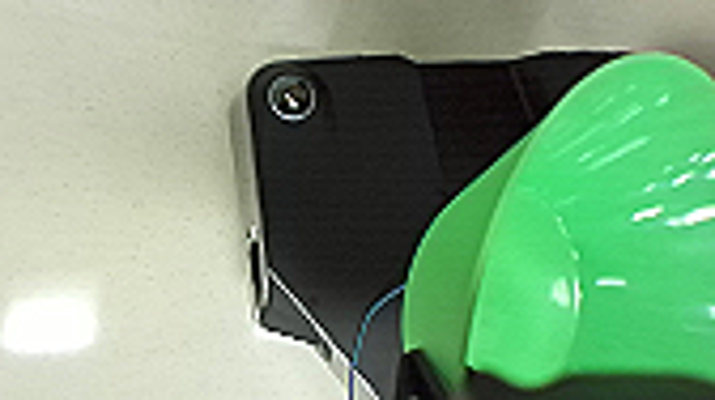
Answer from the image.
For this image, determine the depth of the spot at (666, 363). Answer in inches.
6.9
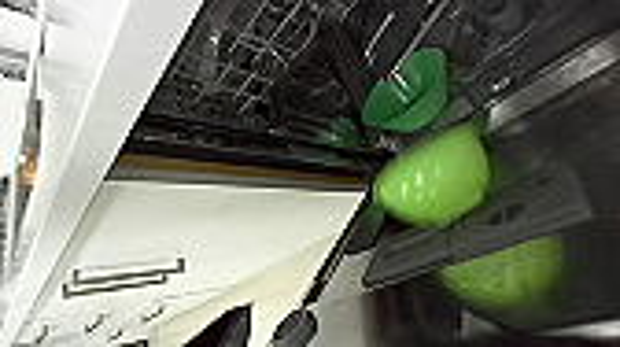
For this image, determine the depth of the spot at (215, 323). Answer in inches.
4.3
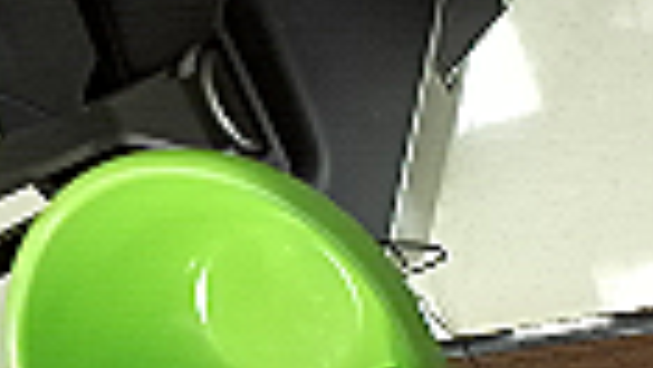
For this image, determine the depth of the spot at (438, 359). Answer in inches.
6.6
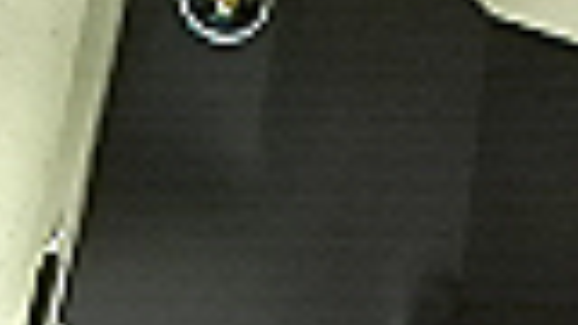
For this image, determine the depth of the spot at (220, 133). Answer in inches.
14.8
